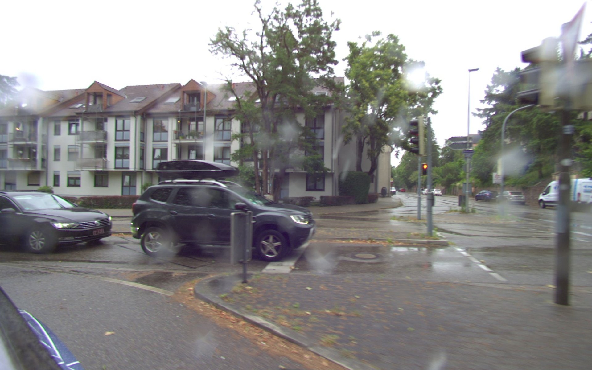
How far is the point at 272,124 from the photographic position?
21418 mm

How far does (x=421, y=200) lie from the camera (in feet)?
50.6

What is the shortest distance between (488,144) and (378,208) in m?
33.3

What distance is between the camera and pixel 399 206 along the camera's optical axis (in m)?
28.6

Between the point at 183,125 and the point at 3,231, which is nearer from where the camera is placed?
the point at 3,231

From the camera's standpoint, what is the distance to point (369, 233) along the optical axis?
31.5 ft

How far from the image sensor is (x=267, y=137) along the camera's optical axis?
842 inches

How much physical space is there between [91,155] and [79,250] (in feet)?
96.4

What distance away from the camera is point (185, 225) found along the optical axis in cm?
674

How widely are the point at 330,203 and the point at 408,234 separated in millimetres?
15391

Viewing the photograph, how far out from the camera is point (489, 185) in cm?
4816

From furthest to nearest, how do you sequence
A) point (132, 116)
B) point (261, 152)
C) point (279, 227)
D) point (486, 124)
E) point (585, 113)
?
point (486, 124) > point (585, 113) > point (132, 116) > point (261, 152) > point (279, 227)

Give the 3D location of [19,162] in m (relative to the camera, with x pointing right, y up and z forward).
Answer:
(-28.40, 2.24, 32.15)

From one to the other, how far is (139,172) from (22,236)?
2469 centimetres

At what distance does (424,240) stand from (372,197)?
69.9 feet

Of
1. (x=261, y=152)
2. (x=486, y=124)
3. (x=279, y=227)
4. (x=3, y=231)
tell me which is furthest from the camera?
(x=486, y=124)

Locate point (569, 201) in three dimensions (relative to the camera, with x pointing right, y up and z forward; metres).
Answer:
(21.60, -1.29, 23.86)

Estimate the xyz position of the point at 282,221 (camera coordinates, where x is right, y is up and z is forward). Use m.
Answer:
(-0.18, -0.74, 6.24)

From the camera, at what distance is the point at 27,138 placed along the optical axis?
112ft

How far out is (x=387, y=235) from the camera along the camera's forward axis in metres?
8.92

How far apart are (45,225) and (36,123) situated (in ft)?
118

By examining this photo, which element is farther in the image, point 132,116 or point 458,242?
point 132,116

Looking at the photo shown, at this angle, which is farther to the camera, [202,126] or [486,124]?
[486,124]
